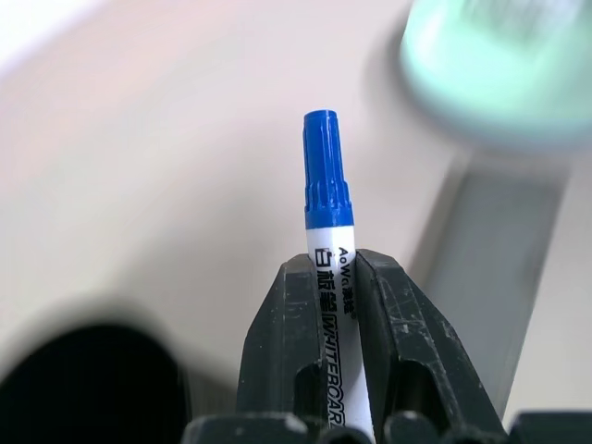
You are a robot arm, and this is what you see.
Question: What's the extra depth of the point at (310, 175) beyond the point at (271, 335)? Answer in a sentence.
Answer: From the viewpoint, the point at (310, 175) is farther than the point at (271, 335) by approximately 39 mm.

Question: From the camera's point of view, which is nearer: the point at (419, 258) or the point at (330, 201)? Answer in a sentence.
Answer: From the camera's viewpoint, the closer of the point at (419, 258) and the point at (330, 201) is the point at (330, 201).

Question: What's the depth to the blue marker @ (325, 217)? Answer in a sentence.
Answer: The depth at the blue marker @ (325, 217) is 99 mm.

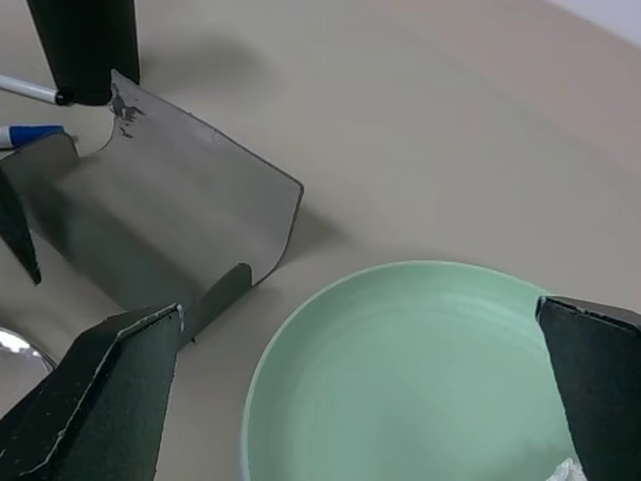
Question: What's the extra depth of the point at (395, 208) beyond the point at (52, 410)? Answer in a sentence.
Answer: From the viewpoint, the point at (395, 208) is farther than the point at (52, 410) by approximately 266 mm.

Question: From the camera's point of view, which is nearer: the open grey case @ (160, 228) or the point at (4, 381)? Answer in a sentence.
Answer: From the camera's viewpoint, the closer of the open grey case @ (160, 228) and the point at (4, 381) is the point at (4, 381).

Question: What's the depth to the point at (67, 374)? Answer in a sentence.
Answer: The depth at the point at (67, 374) is 68 mm.

